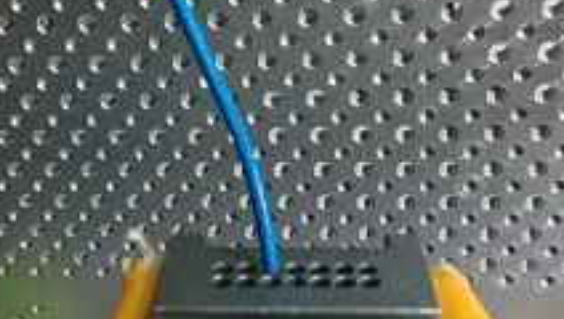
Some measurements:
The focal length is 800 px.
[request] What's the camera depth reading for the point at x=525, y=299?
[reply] 0.416 m
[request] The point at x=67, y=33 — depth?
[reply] 0.366 m
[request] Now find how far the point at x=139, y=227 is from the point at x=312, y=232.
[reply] 0.093 m
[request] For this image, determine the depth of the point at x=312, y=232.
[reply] 0.412 m
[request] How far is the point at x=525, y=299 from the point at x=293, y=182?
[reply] 0.138 m
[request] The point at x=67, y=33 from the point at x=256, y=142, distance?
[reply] 0.100 m
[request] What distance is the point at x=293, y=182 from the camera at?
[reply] 0.394 m
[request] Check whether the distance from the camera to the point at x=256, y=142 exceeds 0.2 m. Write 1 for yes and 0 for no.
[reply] 1
